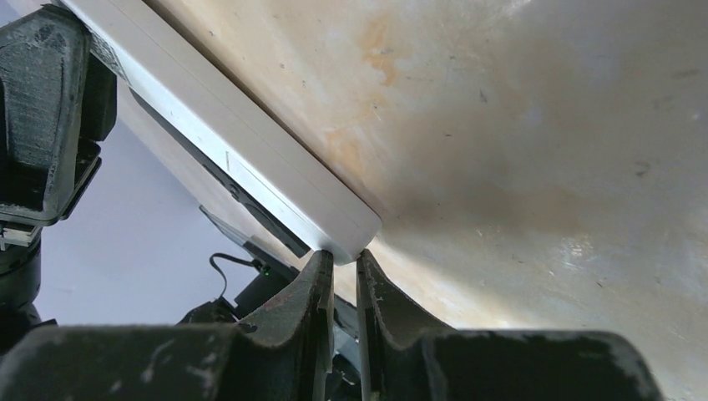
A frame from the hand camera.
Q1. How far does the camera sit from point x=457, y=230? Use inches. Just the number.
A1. 4.1

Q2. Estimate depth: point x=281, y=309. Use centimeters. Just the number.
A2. 8.2

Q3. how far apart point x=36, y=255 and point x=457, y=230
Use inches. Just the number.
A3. 10.1

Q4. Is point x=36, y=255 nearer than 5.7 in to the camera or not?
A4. no

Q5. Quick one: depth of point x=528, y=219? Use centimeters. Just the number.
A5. 8.0

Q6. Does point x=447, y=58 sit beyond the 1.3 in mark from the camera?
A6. yes

